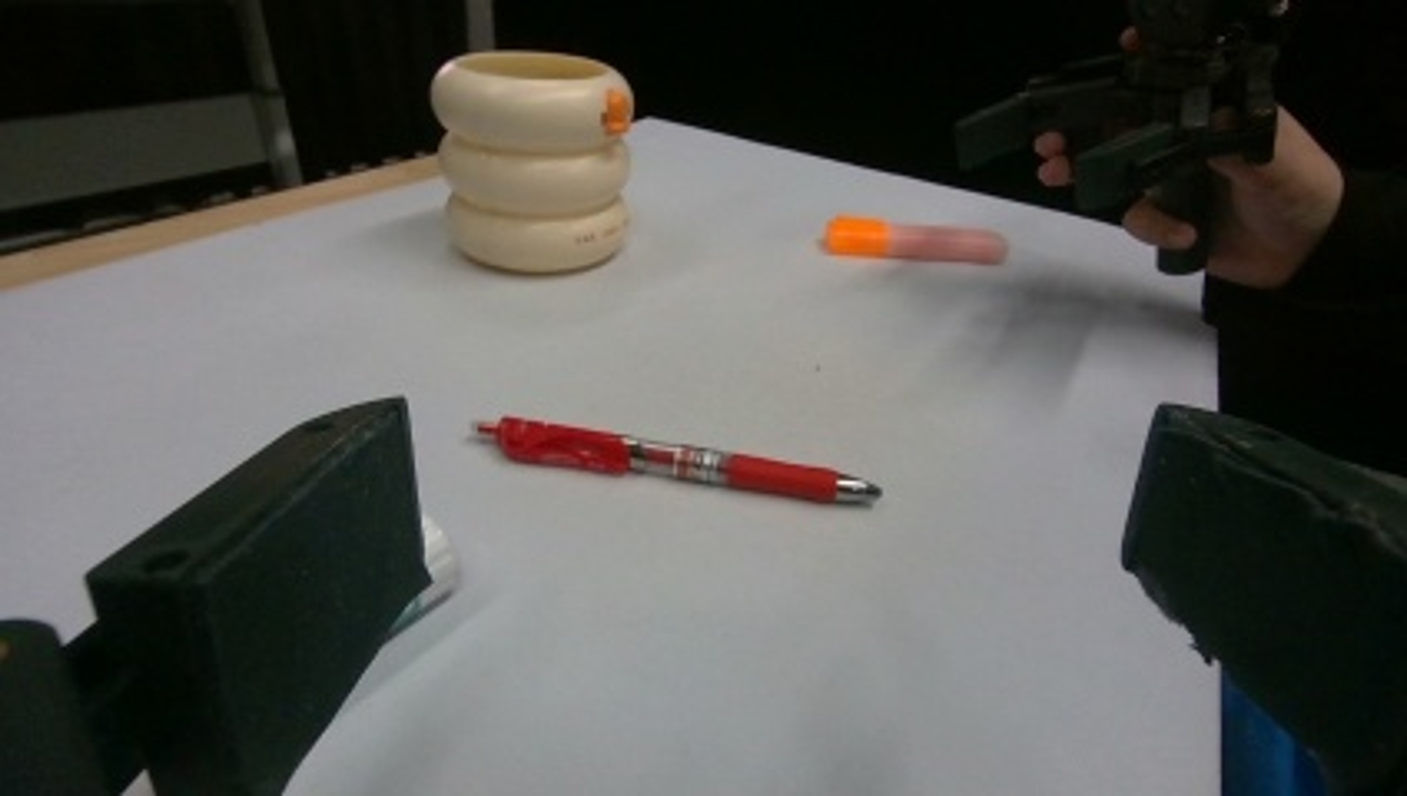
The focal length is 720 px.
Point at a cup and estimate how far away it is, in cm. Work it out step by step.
Position in the image: (535, 107)
Opposite edges: (439, 160), (628, 160)
Span in the image = 628 - 439 = 189 px
Actual span ~ 9.8 cm
Distance from the camera = focal length * actual span / span in the image = 720 * 9.8 / 189 = 37.3 cm
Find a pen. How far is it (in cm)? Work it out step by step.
Position in the image: (539, 442)
Opposite edges: (478, 433), (878, 495)
Span in the image = sqrt((878 - 478)**2 + (495 - 433)**2) = 405 px
Actual span ~ 15.0 cm
Distance from the camera = focal length * actual span / span in the image = 720 * 15.0 / 405 = 26.7 cm
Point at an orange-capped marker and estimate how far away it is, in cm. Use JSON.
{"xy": [857, 237], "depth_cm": 45.3}
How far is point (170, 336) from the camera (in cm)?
31.4
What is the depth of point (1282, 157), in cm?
33.5
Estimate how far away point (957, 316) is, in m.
0.397
